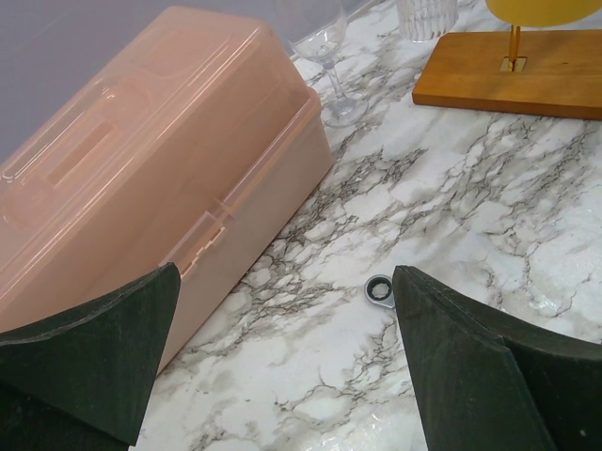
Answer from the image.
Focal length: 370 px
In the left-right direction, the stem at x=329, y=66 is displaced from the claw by 41 millimetres to the right.
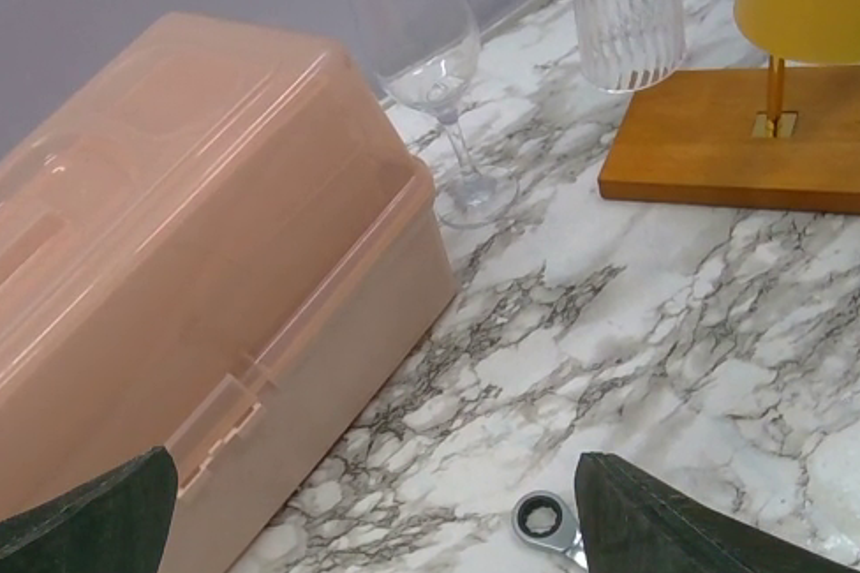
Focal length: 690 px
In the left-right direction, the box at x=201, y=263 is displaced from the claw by 98 millimetres to the left.
